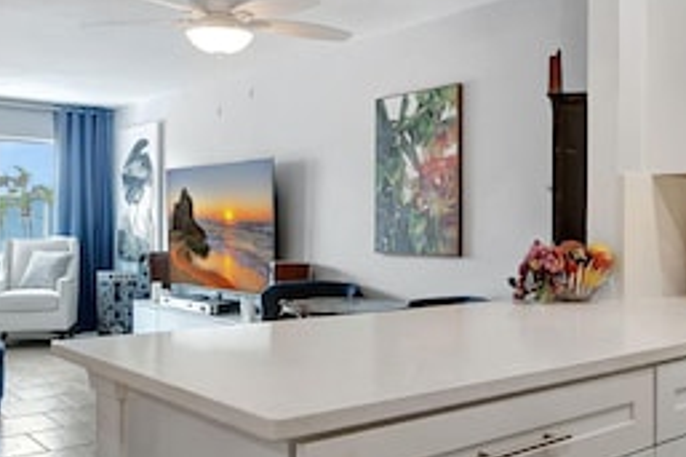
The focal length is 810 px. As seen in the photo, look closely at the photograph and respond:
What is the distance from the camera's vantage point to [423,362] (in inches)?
59.0

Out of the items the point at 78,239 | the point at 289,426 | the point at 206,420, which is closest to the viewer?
the point at 289,426

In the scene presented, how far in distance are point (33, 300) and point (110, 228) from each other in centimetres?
136

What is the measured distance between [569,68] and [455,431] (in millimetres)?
2849

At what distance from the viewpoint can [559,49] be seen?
3.82m

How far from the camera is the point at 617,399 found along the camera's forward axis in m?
1.55

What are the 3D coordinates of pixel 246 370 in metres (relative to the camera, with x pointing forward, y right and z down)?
(1.44, -0.16, 0.24)

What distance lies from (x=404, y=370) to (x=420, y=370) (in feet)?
0.09

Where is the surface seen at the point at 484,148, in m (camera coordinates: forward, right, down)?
(4.21, 0.76, -0.42)

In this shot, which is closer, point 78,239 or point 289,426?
point 289,426

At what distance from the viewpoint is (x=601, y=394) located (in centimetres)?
152

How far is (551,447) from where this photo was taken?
1.42m

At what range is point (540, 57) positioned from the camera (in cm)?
393

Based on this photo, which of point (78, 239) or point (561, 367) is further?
point (78, 239)

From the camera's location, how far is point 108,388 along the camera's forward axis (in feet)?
5.21

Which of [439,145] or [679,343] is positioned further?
[439,145]

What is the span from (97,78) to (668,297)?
18.1ft

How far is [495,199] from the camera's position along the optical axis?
4.15m

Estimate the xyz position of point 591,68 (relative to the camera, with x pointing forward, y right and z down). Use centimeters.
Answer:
(277, 88, -57)

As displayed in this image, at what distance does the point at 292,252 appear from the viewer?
586cm

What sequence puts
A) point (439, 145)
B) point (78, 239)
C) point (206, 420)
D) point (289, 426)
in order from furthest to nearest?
point (78, 239), point (439, 145), point (206, 420), point (289, 426)

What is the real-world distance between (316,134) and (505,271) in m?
2.02

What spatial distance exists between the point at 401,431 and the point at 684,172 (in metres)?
1.82
